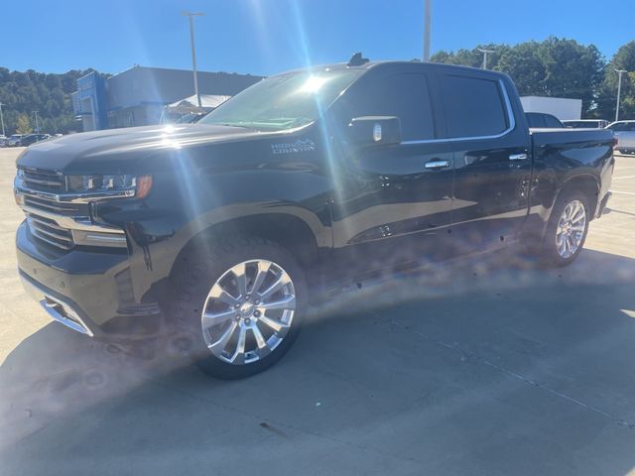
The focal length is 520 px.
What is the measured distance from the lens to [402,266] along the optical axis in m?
3.93

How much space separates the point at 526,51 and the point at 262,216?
88096 mm

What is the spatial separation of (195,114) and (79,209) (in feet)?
9.07

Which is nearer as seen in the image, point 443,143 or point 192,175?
point 192,175

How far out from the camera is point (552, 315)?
434 centimetres

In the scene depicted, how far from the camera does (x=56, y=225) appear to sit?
9.67 feet

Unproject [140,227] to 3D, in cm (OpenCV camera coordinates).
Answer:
(-93, -5, 270)

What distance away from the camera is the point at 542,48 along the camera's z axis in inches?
3132

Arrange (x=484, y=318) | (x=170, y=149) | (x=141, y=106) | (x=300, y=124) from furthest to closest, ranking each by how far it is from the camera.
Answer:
(x=141, y=106)
(x=484, y=318)
(x=300, y=124)
(x=170, y=149)

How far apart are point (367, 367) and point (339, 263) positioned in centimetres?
73

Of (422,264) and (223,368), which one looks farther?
(422,264)

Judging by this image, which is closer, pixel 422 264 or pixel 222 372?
pixel 222 372

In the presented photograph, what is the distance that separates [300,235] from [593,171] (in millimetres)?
3818

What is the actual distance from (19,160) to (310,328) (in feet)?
7.74

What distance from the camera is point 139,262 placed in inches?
107

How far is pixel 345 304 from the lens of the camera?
4551mm

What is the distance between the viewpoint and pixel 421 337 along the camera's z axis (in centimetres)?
388

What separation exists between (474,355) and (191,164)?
230cm

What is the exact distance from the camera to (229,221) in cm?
300

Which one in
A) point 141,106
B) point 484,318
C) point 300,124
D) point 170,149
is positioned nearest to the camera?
point 170,149

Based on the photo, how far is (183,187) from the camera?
280 cm

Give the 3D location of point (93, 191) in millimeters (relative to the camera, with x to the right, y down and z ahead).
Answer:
(-1177, -243, 2717)

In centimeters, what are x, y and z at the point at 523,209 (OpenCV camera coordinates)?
(193, -26, 483)
